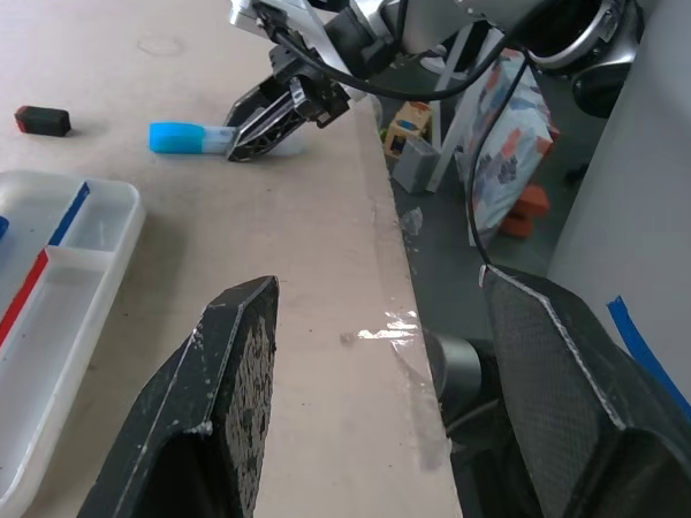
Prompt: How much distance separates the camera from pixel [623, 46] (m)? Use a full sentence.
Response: Pixel [623, 46] is at a depth of 0.308 m.

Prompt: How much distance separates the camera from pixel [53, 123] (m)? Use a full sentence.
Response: Pixel [53, 123] is at a depth of 0.302 m.

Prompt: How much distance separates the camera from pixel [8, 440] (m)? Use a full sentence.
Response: Pixel [8, 440] is at a depth of 0.176 m.

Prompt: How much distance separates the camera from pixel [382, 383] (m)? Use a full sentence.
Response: Pixel [382, 383] is at a depth of 0.239 m.

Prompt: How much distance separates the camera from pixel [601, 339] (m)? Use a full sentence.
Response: Pixel [601, 339] is at a depth of 0.068 m.

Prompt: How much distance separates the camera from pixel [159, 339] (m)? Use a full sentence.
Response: Pixel [159, 339] is at a depth of 0.226 m.

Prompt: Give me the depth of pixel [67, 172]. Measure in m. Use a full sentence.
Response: From where the picture was taken, pixel [67, 172] is about 0.287 m away.

